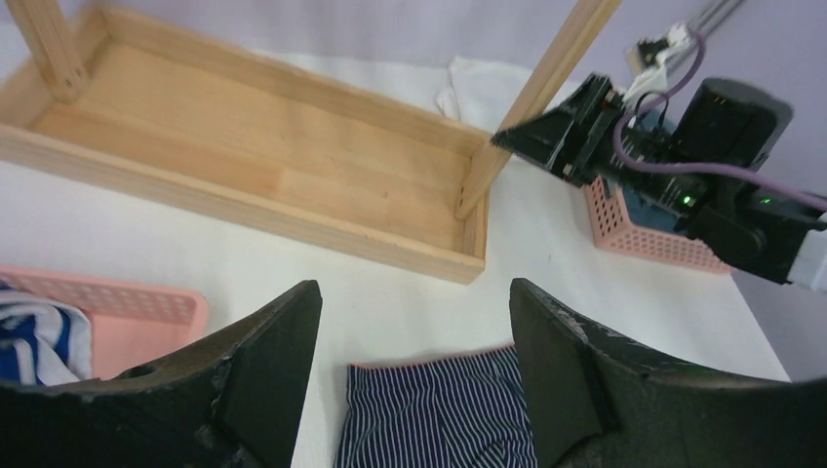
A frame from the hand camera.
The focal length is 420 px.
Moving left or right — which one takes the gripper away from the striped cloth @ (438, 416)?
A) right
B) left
B) left
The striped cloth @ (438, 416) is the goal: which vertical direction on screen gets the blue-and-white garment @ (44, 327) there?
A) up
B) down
B) down
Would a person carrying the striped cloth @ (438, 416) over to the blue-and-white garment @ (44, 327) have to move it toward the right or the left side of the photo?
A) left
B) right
A) left
